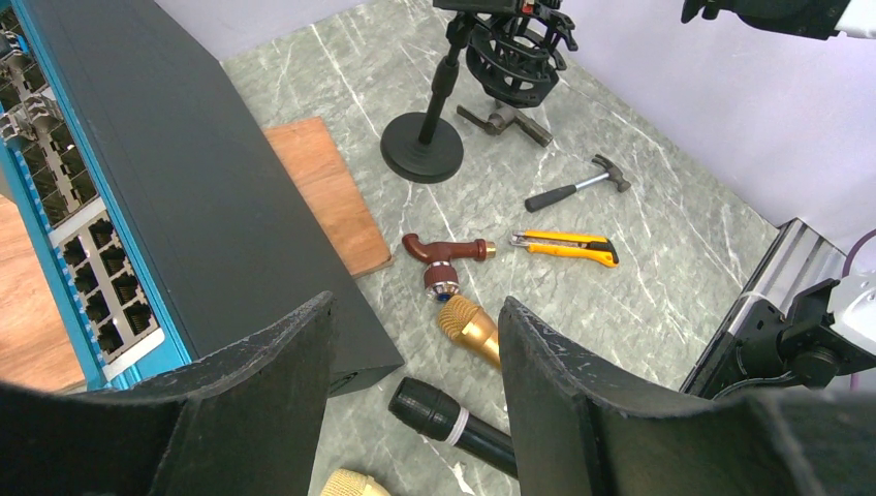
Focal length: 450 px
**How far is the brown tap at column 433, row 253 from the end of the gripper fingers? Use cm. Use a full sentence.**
The brown tap at column 433, row 253 is located 35.9 centimeters from the end effector's fingertips.

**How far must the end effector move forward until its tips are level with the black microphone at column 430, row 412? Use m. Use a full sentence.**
Along where the gripper points, the separation between its tips and the black microphone at column 430, row 412 is 0.062 meters.

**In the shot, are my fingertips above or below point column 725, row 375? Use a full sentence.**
The fingertips appear above point column 725, row 375 in the shot.

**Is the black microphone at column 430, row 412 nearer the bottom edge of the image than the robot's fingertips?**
Yes.

